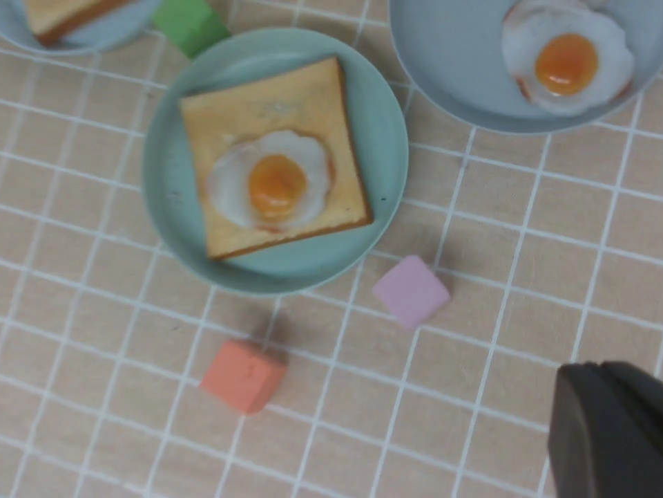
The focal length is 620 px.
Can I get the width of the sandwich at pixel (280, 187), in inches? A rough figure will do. Approximately 4 in
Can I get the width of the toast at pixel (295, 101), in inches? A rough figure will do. Approximately 4 in
